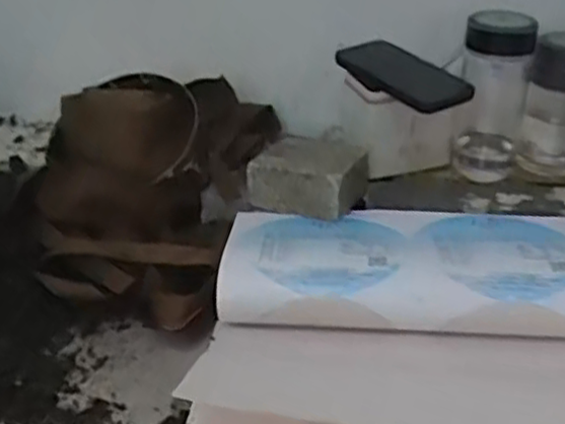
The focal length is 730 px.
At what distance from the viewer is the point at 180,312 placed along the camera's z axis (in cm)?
66.1

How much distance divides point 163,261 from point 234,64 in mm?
365

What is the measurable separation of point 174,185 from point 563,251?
393mm

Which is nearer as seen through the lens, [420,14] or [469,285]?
[469,285]

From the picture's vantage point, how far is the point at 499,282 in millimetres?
609

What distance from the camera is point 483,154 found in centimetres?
84.7

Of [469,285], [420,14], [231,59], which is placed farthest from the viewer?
[231,59]

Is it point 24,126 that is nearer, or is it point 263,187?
point 263,187

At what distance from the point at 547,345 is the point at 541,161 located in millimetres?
314

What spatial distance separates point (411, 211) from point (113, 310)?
1.025ft

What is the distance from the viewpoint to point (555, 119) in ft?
2.741

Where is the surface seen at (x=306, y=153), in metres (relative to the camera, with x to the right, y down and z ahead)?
(0.025, -0.060, 0.750)

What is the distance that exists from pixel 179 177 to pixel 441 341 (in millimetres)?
318

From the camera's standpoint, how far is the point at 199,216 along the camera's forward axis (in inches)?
31.49

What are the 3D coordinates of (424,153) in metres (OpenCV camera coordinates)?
(0.159, -0.065, 0.811)

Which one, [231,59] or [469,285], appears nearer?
[469,285]

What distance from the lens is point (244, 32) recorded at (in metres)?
0.938

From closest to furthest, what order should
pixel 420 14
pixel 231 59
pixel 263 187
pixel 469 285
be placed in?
1. pixel 469 285
2. pixel 263 187
3. pixel 420 14
4. pixel 231 59

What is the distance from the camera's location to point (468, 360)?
1.956ft

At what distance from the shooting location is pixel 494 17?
719 millimetres

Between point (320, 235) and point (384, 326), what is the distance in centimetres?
11.6

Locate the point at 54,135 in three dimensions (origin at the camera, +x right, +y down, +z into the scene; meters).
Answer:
(-0.248, -0.083, 0.808)

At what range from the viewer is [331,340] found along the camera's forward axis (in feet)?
1.998
